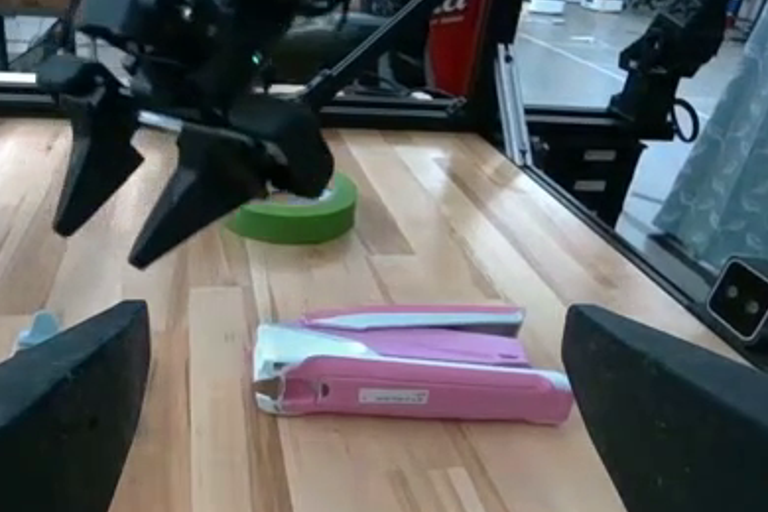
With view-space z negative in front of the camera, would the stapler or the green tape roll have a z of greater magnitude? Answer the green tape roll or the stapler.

the green tape roll

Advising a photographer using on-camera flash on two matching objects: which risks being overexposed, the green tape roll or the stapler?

the stapler

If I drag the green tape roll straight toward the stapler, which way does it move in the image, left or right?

right

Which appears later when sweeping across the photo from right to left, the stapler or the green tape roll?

the green tape roll

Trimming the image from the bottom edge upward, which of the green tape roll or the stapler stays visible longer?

the green tape roll

